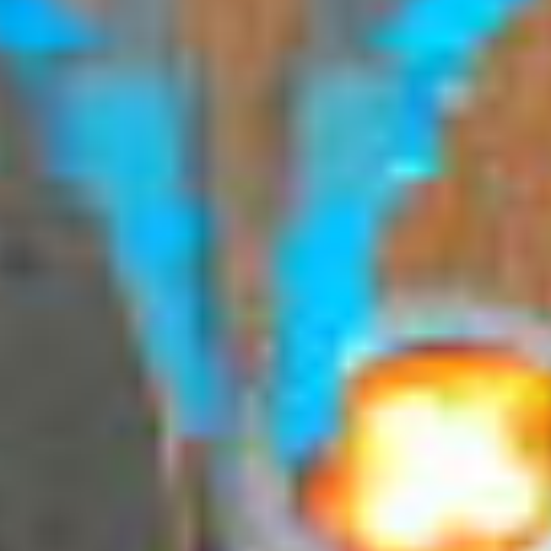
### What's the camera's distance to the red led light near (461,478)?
22.7 cm.

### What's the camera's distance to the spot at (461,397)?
23.4 cm.

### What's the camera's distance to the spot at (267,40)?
35.2 cm.

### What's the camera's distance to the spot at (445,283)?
30.7 cm.

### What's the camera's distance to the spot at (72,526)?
155.0 cm.

